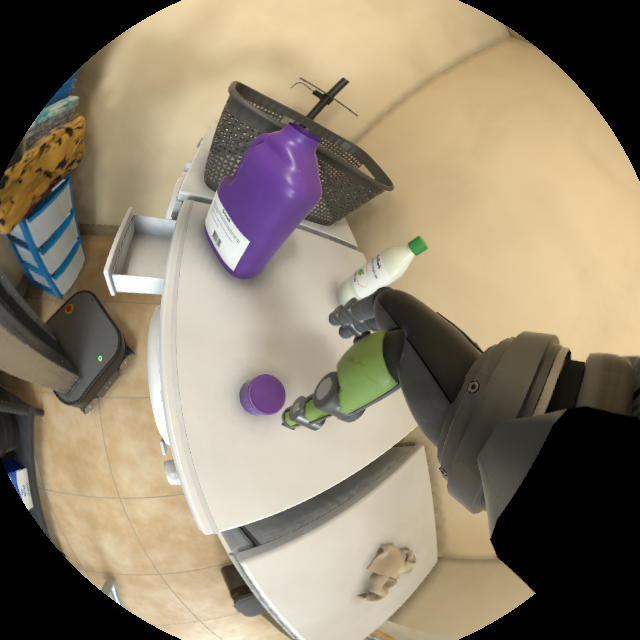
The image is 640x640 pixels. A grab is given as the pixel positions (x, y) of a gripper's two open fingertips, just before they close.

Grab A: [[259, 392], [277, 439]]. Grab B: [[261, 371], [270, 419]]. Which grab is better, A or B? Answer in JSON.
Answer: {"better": "B", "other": "finger_hits_object"}

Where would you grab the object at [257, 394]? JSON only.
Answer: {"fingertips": [[252, 371], [265, 421]]}

